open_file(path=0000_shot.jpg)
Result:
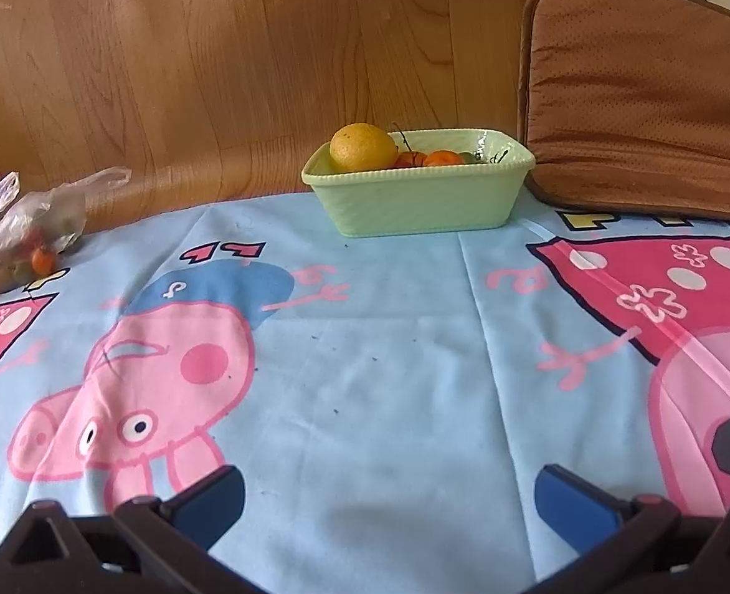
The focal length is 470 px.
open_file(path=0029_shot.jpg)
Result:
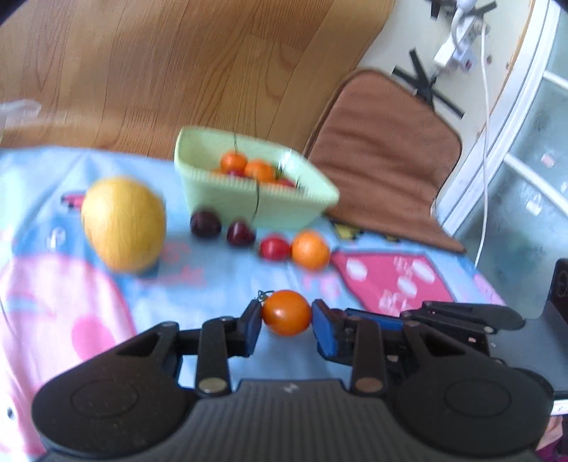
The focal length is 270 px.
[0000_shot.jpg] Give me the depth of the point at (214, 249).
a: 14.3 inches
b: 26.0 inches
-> a
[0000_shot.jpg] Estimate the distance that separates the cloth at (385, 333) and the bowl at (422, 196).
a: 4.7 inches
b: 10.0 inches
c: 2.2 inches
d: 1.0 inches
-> a
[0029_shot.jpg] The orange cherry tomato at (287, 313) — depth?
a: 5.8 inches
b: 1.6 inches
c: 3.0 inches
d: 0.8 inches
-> a
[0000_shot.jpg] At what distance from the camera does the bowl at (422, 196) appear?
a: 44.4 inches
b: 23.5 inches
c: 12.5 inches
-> c
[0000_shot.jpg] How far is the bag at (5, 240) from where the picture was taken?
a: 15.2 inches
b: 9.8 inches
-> a
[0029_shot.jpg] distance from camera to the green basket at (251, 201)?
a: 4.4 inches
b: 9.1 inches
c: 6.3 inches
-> b
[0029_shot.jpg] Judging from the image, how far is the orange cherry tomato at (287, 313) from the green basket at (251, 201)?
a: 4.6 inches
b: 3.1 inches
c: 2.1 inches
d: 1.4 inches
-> a
